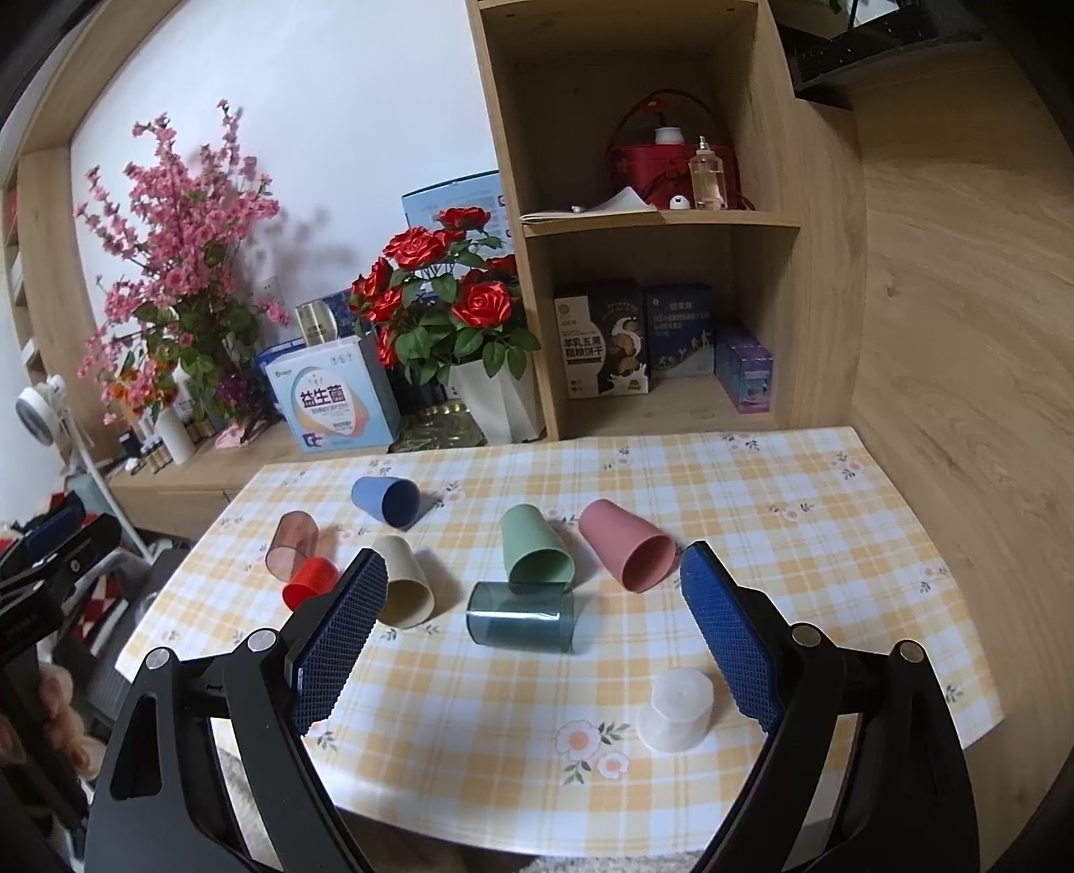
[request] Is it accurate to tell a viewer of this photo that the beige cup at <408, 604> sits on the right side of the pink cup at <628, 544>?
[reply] no
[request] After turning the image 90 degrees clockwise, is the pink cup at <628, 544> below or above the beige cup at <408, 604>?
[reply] below
